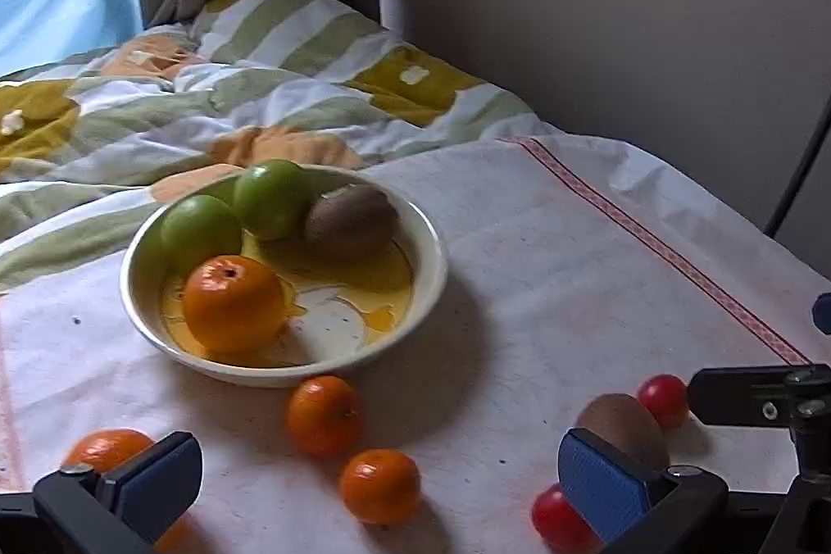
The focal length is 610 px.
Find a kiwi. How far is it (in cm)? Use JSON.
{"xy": [350, 221], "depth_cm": 38.3}
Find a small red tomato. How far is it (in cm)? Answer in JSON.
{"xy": [660, 395], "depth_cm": 30.6}
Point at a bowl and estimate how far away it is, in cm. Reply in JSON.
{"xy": [145, 273], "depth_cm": 36.8}
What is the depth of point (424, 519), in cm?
27.9
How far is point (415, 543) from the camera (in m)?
0.270
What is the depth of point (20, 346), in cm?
34.9
